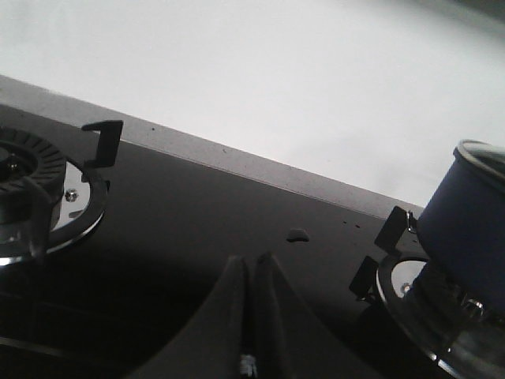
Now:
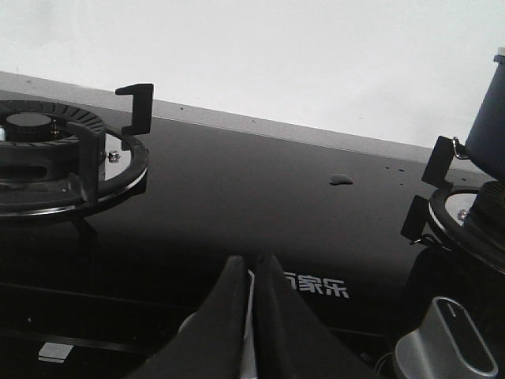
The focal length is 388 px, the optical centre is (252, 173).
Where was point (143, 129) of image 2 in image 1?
[106, 163]
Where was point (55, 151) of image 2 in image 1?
[8, 197]
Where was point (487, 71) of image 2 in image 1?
[452, 134]
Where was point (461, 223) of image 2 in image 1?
[402, 297]
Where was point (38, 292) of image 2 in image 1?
out of view
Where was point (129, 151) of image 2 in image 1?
[88, 187]
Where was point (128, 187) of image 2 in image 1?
[82, 235]
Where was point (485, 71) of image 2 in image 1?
[450, 134]
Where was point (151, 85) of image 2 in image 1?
[121, 122]
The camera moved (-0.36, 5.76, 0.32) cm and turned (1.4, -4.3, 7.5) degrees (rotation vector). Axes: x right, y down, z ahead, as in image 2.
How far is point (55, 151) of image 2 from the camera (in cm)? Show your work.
Match in image 1: (8, 197)
Lens distortion: small
With the camera's turn undone = (8, 197) rotated by (-1.4, 4.3, -7.5) degrees = (52, 234)
Disparity in y = 234 - 151 = 83 px
Pixels from centre = 234 - 173 = 61 px
Depth = (focal length * move down - pixels from centre * move ahead) / disparity = (388 * 5.76 - 61 * 0.32) / 83 = (2234.88 - 19.52) / 83 = 2215.36 / 83 = 26.7 cm
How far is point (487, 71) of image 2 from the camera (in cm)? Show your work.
Match in image 1: (452, 134)
Lens distortion: small
With the camera's turn undone = (452, 134) rotated by (-1.4, 4.3, -7.5) degrees = (483, 113)
Disparity in y = 113 - 71 = 42 px
Pixels from centre = 113 - 173 = -60 px
Depth = (focal length * move down - pixels from centre * move ahead) / disparity = (388 * 5.76 - (-60) * 0.32) / 42 = (2234.88 - (-19.2)) / 42 = 2254.08 / 42 = 53.7 cm
